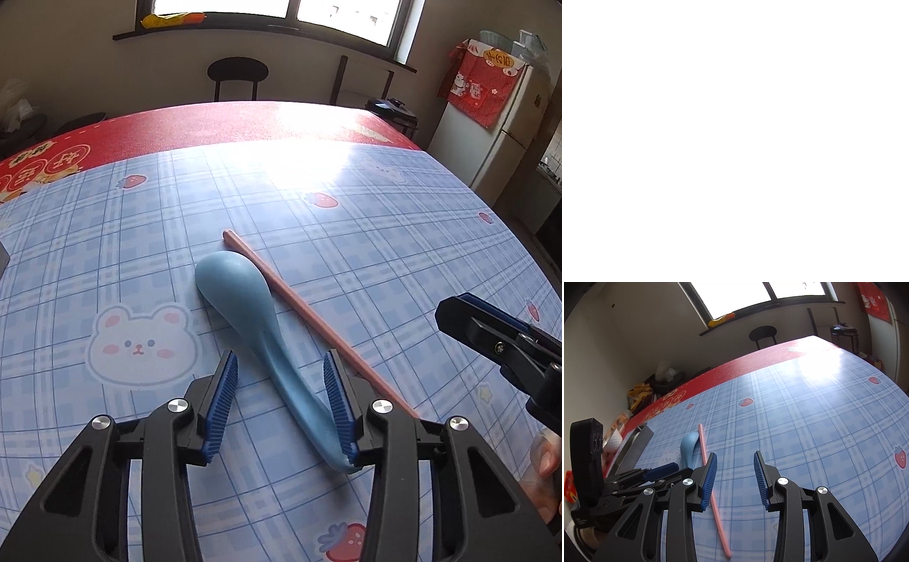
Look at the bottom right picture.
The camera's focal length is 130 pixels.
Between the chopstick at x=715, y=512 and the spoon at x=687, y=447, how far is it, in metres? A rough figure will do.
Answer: around 0.11 m
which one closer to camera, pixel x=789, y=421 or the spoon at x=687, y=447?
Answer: pixel x=789, y=421
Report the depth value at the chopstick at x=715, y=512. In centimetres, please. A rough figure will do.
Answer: around 12 cm
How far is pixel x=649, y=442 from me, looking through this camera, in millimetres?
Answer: around 325 mm
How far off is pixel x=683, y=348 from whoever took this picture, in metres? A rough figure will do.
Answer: around 1.06 m
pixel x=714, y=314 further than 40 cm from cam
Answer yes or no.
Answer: yes
